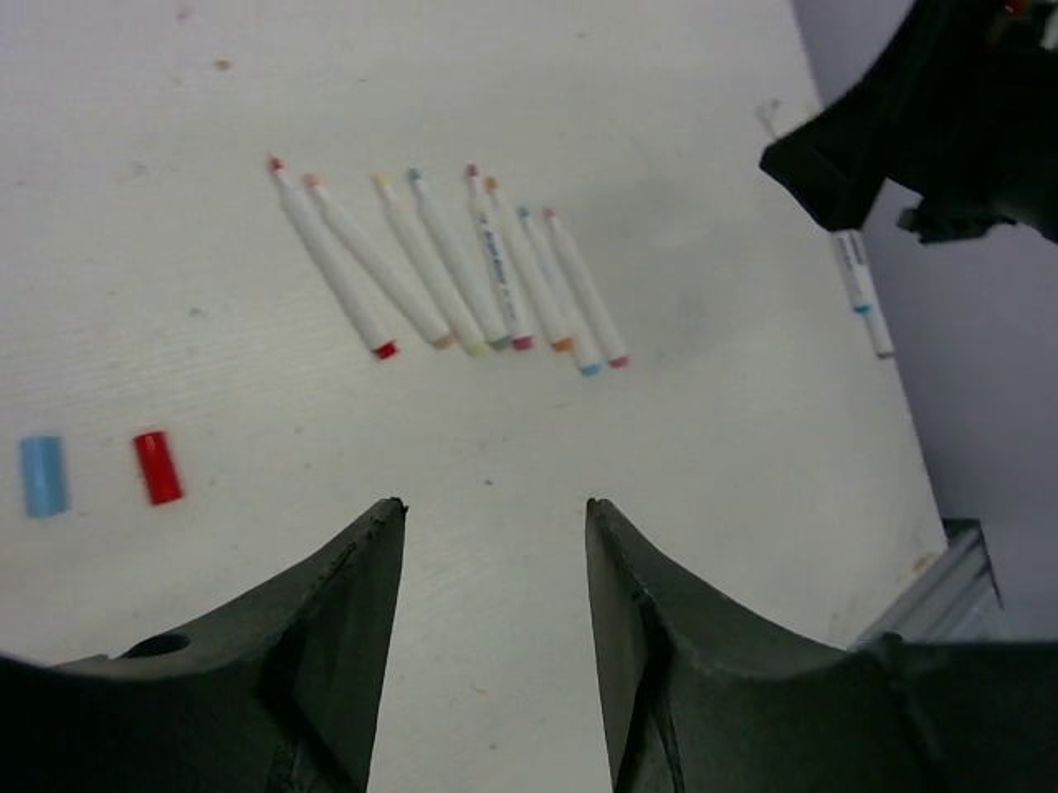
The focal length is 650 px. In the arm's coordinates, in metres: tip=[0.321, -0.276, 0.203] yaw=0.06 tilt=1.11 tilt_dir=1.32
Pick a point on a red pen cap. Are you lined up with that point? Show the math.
Red pen cap: pixel (152, 446)
Spot straight below the gripper: (307, 510)
Offset right in the picture ≈ -0.067 m
Offset up in the picture ≈ 0.026 m
Picture right, in the arm's axes = (cos(yaw), sin(yaw)) = (cos(0.06), sin(0.06)) = (0.998, 0.060)
Picture up, in the arm's axes = (-sin(yaw), cos(yaw)) = (-0.060, 0.998)
Move = offset right × picture right + offset up × picture up = -0.067 × (0.998, 0.060) + 0.026 × (-0.060, 0.998) = (-0.068, 0.022) m
Target = tip + move = (0.321, -0.276) + (-0.068, 0.022) = (0.253, -0.254) m
Distance to move = √((-0.068)² + 0.022²) = 0.071 m
Lined up (within 0.02 m)? 0.071 ≥ 0.02, so no
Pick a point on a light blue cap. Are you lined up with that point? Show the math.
Light blue cap: pixel (42, 450)
Spot straight below the gripper: (307, 510)
Offset right in the picture ≈ -0.104 m
Offset up in the picture ≈ 0.022 m
Picture right, in the arm's axes = (cos(yaw), sin(yaw)) = (cos(0.06), sin(0.06)) = (0.998, 0.060)
Picture up, in the arm's axes = (-sin(yaw), cos(yaw)) = (-0.060, 0.998)
Move = offset right × picture right + offset up × picture up = -0.104 × (0.998, 0.060) + 0.022 × (-0.060, 0.998) = (-0.105, 0.016) m
Target = tip + move = (0.321, -0.276) + (-0.105, 0.016) = (0.216, -0.260) m
Distance to move = √((-0.105)² + 0.016²) = 0.106 m
Lined up (within 0.02 m)? 0.106 ≥ 0.02, so no
